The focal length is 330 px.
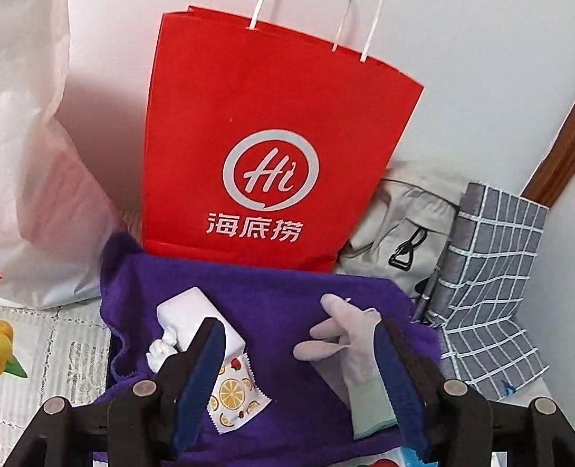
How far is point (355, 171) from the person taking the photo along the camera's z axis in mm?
303

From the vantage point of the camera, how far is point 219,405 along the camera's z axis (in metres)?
0.25

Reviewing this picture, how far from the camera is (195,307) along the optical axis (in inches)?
11.78

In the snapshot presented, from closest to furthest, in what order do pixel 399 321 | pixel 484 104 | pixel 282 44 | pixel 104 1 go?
pixel 282 44 < pixel 104 1 < pixel 399 321 < pixel 484 104

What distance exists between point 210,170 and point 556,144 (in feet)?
2.25

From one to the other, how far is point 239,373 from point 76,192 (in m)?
0.21

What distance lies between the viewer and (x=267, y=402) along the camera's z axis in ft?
0.91

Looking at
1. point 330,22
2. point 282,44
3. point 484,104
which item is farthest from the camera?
point 484,104

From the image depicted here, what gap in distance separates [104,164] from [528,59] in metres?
0.66

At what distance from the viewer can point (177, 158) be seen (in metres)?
0.26

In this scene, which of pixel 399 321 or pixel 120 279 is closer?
pixel 120 279

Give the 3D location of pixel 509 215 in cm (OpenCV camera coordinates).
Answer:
(30.6, -2.7, 37.2)

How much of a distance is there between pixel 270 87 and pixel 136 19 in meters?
0.18

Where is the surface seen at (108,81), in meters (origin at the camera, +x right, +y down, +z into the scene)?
(-0.200, -0.169, 0.293)

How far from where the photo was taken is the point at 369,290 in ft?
1.33

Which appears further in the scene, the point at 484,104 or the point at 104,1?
the point at 484,104

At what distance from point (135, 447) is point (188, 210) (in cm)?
26.1

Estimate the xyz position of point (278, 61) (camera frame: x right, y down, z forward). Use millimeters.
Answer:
(-8, -129, 219)

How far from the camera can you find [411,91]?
25.7 centimetres

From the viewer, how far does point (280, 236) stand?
33.9 cm

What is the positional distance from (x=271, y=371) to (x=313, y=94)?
26.1 cm

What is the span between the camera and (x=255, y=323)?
1.125ft
